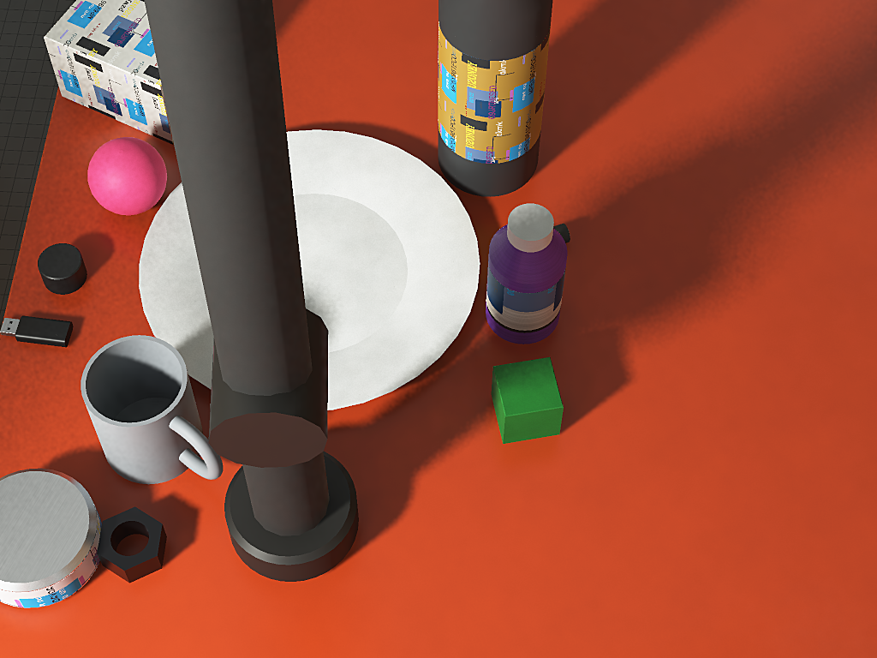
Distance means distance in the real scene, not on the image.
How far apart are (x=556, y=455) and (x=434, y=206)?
0.214 m

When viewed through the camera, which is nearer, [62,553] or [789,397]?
[62,553]

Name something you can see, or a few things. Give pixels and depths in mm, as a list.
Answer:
- mug (140, 394): 1057 mm
- bottle (526, 276): 1024 mm

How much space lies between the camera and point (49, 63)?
2045mm

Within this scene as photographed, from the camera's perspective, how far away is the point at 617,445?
3.443ft

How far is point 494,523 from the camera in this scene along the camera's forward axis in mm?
1019

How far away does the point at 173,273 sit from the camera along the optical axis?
3.635 ft

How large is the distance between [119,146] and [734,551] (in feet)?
1.680

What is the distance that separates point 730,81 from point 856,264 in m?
0.188

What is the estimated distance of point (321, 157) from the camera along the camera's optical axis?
1.163 meters

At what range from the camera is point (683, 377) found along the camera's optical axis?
1.078 metres

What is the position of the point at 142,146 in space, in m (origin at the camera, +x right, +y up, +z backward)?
(-0.212, 0.131, -1.118)

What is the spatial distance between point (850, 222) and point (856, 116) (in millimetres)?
103

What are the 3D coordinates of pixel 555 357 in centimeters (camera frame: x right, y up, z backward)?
(8.2, -2.0, -108.6)

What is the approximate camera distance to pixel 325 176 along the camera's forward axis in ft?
3.800

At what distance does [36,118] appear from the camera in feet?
6.549

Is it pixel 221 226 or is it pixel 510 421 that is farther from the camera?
pixel 510 421

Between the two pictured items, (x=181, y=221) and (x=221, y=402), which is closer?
(x=221, y=402)
